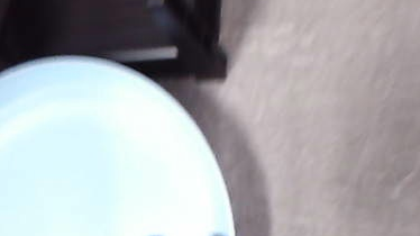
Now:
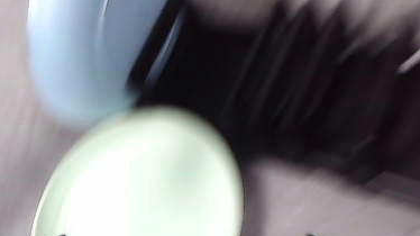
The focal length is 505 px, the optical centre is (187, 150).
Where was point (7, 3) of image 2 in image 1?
out of view
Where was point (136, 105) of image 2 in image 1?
out of view
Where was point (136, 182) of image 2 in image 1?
out of view
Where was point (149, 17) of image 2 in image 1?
out of view
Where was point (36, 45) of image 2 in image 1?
out of view
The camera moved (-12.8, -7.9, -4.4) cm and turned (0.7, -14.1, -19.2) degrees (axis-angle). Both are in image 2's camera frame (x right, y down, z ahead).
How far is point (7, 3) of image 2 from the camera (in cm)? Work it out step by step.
Match in image 1: out of view, so can't triangulate
Estimated depth ≈ 67.2 cm
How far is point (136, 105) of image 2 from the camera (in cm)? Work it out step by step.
Match in image 1: out of view, so can't triangulate
Estimated depth ≈ 45.4 cm
